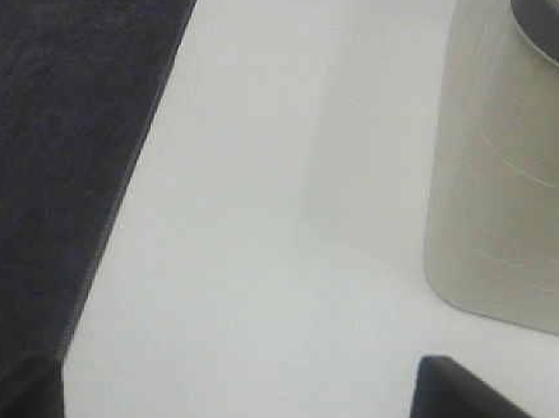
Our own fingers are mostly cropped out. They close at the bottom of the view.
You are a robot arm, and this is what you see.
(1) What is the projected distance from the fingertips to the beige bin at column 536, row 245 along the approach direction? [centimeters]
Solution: 19 centimeters
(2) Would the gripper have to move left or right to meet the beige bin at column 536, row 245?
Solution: Right
